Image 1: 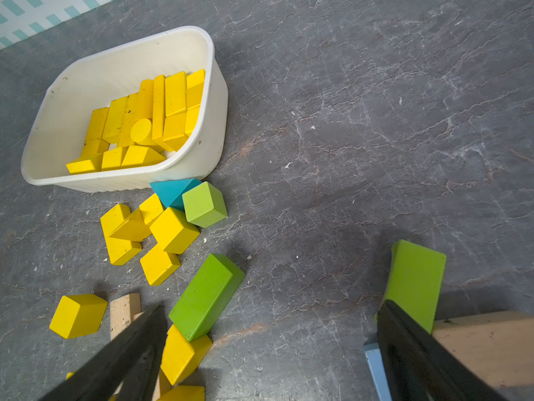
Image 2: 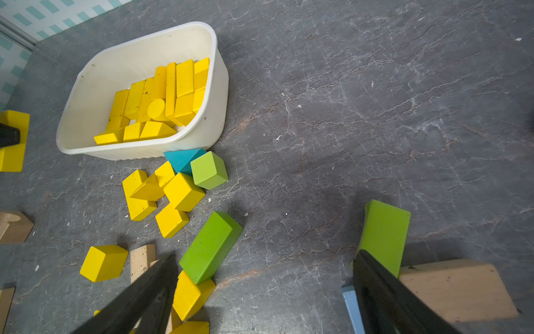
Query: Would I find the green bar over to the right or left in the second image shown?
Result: right
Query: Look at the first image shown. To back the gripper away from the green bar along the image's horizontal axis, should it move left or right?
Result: left
